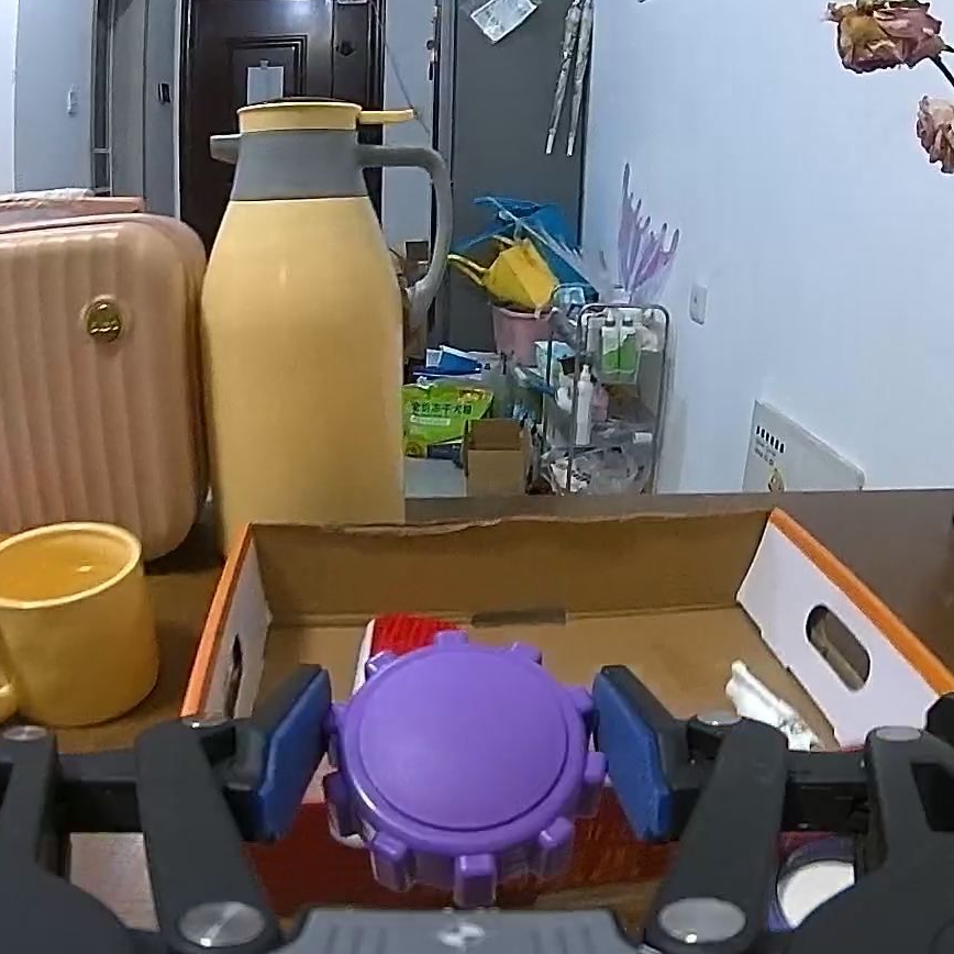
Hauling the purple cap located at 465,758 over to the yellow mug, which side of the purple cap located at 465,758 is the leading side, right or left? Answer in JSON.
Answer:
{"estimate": "left"}
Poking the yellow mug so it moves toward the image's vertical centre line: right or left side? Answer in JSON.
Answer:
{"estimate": "left"}
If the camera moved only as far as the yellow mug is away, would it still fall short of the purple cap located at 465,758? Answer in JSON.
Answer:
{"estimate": "no"}
